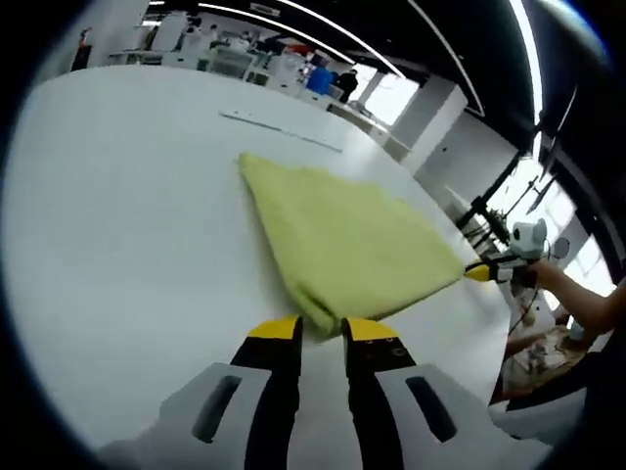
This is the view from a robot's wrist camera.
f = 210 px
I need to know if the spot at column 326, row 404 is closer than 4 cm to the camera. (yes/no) No
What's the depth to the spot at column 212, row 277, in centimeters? About 11.8 cm
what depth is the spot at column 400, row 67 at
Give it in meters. About 4.186 m
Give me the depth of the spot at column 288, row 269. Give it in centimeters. About 14.4 cm
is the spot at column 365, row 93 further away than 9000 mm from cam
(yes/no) No
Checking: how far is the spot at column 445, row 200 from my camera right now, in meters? About 4.351 m
